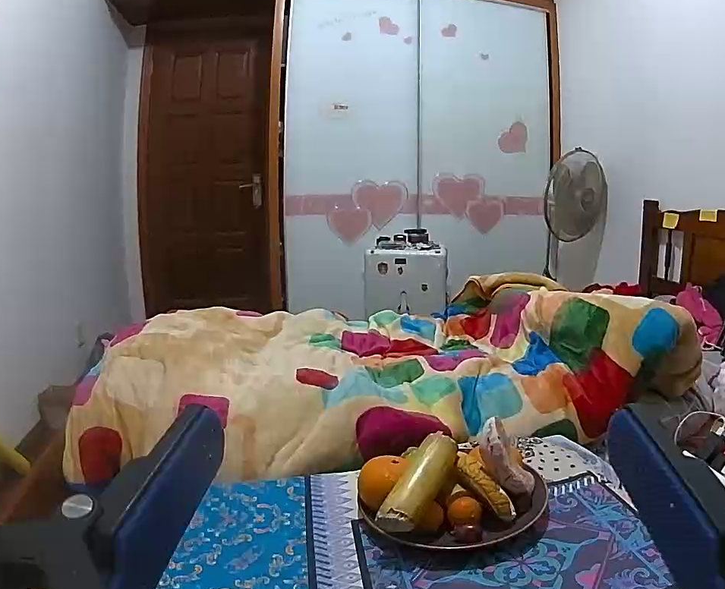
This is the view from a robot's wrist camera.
Input: For point (151, 214) and the spotted banana @ (483, 483), which is farther from the camera? Answer in JSON.
Output: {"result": "point (151, 214)"}
Input: For the yellow cylinder-shaped fruit @ (419, 480) and point (254, 503), which is farther from the camera? Answer in JSON.
Output: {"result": "point (254, 503)"}
Input: For point (203, 99) and the dark round plate @ (513, 526), which is farther from the camera? Answer in JSON.
Output: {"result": "point (203, 99)"}
Input: For point (193, 377) and point (430, 190), which is farther from the camera? Answer in JSON.
Output: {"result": "point (430, 190)"}
Input: For point (512, 496) and point (104, 96), which is farther from the camera? Answer in JSON.
Output: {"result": "point (104, 96)"}
Input: Straight-line distance, the dark round plate @ (513, 526) to the yellow cylinder-shaped fruit @ (419, 480) in centimeters? Answer in JSON.
Output: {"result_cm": 10.4}
